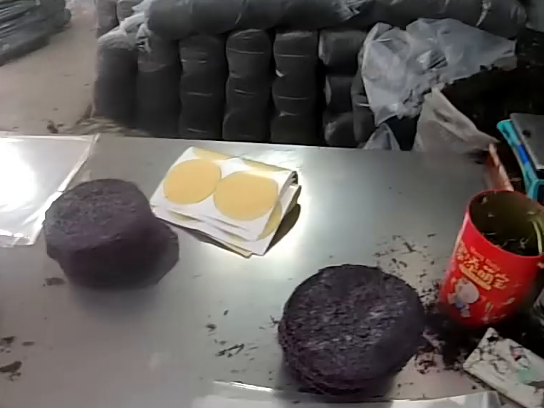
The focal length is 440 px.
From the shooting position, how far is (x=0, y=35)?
11.243 feet

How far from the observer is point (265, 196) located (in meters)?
0.919

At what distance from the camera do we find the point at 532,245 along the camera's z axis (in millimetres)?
692

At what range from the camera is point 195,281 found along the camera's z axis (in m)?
0.800

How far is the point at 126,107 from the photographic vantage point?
1958mm

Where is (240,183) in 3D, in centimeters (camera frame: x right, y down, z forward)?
(-6.8, -4.5, 94.8)

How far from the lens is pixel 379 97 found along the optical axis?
144.5 centimetres

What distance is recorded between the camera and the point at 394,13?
1.606 metres

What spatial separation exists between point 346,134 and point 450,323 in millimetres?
1261

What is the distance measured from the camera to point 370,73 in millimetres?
1469

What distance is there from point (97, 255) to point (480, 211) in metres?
0.688

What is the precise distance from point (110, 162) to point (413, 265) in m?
0.803

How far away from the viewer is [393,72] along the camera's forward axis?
1.423 metres

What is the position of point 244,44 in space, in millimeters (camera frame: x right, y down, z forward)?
(-101, -657, 1732)

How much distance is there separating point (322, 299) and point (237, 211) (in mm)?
317

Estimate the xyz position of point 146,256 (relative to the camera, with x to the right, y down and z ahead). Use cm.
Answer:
(-22.3, 9.8, 76.5)
